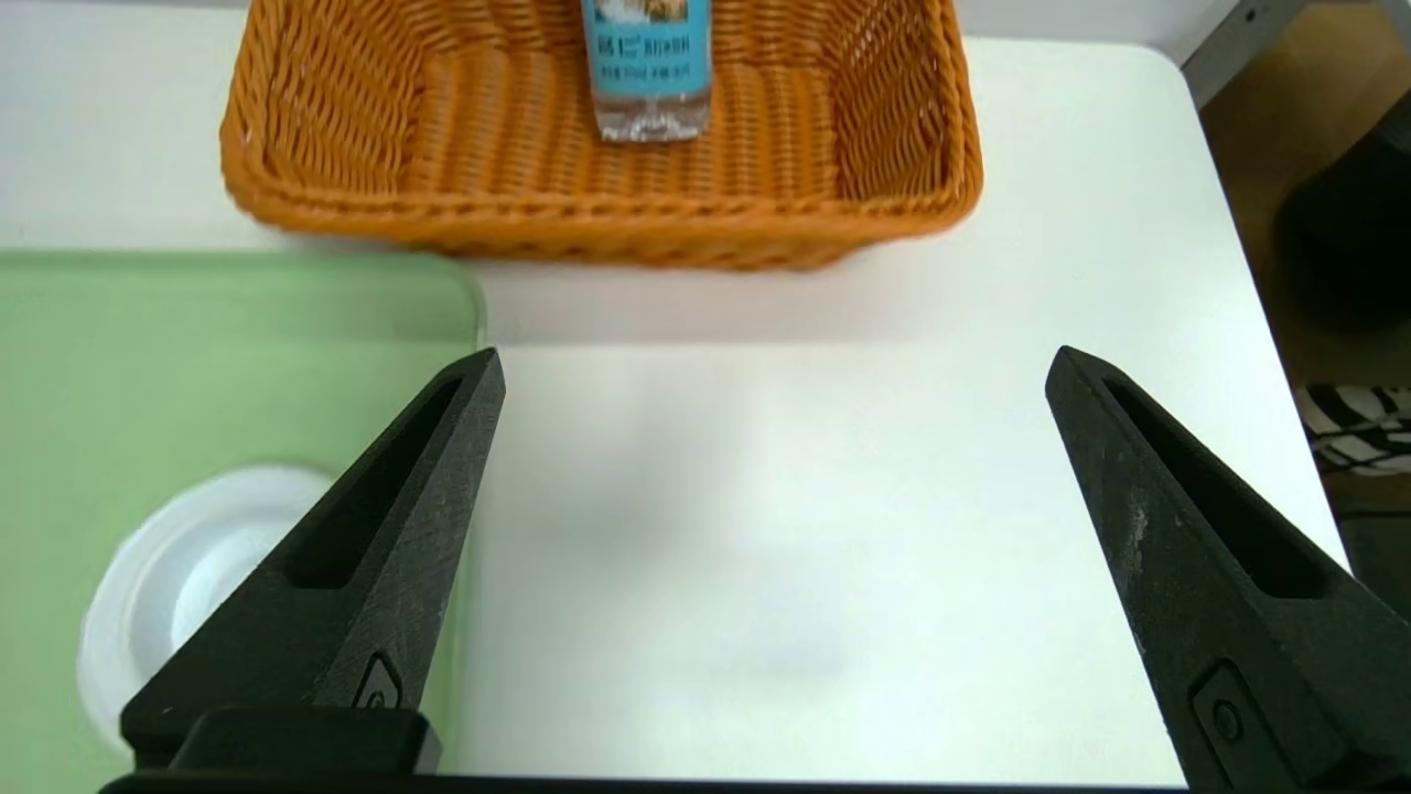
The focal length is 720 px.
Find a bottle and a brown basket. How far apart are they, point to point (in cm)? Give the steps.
Bottle: at (648, 34), depth ≈ 30.6 cm
Brown basket: at (409, 130), depth ≈ 36.6 cm
Gap in the image plane ≈ 13.0 cm
Depth gap = 36.6 − 30.6 = 6.0 cm
Distance = √(gap in the image plane² + depth gap²) = √(13.0² + 6.0²) = 14.3 cm
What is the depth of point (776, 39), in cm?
39.1
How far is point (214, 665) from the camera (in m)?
0.06
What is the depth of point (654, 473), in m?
0.32
